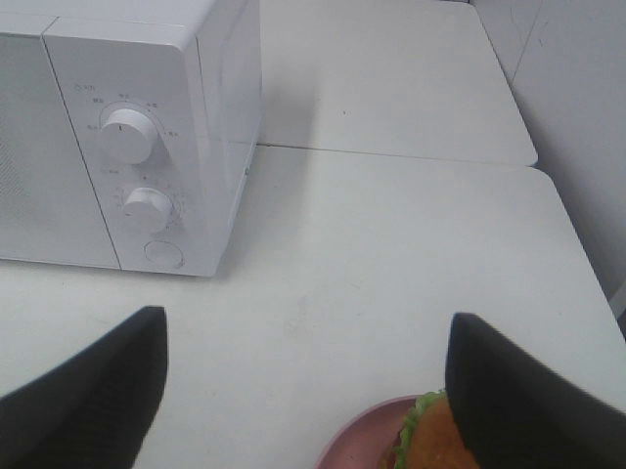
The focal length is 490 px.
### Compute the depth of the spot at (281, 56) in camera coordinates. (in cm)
Close to 82.4 cm.

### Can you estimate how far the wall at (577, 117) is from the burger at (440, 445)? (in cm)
That's roughly 49.2 cm.

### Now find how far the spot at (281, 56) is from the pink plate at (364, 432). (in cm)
About 63.4 cm apart.

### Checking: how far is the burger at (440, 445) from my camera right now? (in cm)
About 29.3 cm from the camera.

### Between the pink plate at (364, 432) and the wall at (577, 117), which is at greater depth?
The wall, by depth.

